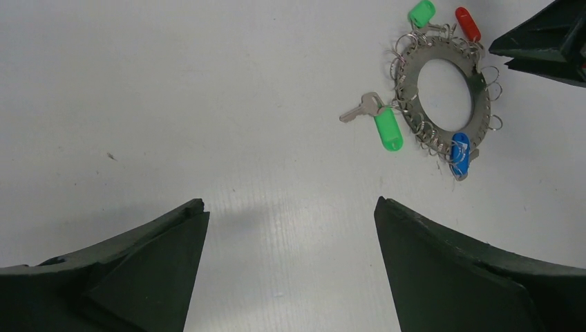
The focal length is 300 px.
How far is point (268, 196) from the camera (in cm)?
24.4
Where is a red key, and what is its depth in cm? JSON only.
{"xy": [467, 24], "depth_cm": 35.6}
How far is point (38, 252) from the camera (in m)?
0.187
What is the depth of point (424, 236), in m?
0.095
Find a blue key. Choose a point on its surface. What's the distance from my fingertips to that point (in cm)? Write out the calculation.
Where the fingertips would meet: at (294, 206), depth: about 14.9 cm
Blue key: at (460, 153), depth: about 31.7 cm
Forward = object depth - fingertip depth = 31.7 - 14.9 = 16.8 cm
Right of the fingertips: about 17.5 cm
Down from the fingertips: about -3.4 cm
Distance = sqrt(forward^2 + right^2 + down^2) = sqrt(16.8^2 + 17.5^2 + (-3.4)^2) = 24.5 cm
